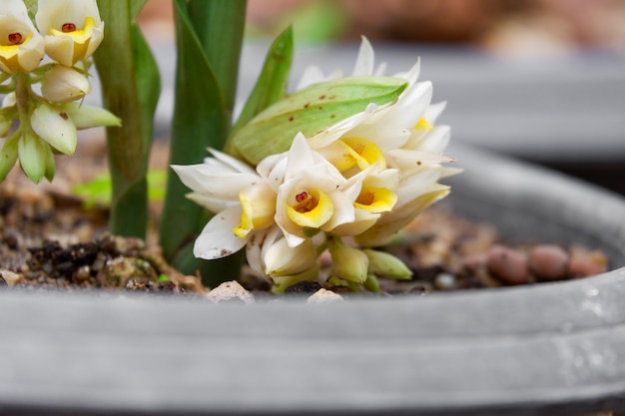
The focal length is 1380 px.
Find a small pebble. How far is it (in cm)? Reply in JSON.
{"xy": [230, 293], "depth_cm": 33.7}
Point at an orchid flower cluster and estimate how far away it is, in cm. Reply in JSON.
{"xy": [326, 183], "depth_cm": 34.2}
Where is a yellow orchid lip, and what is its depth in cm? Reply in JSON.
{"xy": [354, 155], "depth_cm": 34.9}
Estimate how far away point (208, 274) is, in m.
0.403
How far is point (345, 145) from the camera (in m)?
0.352
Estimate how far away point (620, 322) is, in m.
0.318
